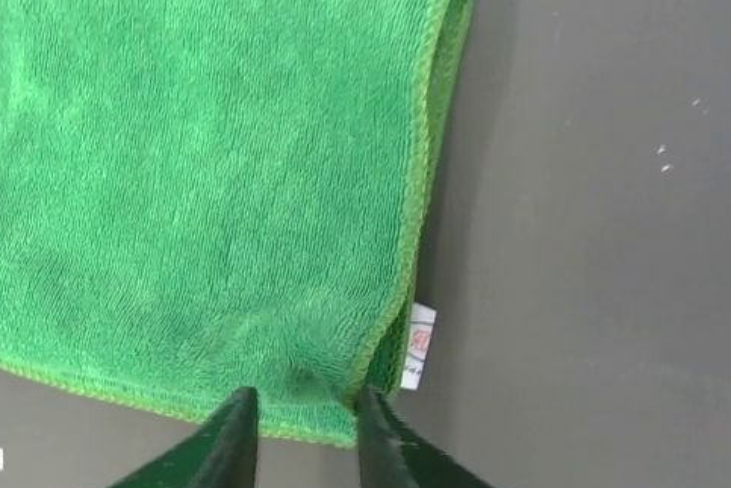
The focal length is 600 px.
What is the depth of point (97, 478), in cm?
21.1
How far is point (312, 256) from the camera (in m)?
0.17
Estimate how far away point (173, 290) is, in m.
0.19
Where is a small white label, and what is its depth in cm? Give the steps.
Pixel: (424, 317)
Edges: (412, 388), (425, 306)
Size in the image = √((425 - 412)² + (388 - 306)²) = 83 px
Real size ≈ 2.5 cm
Depth = focal length × real size / size in the image = 600 × 2.5 / 83 = 18.1 cm
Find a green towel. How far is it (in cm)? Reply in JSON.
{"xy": [135, 173], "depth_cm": 19.1}
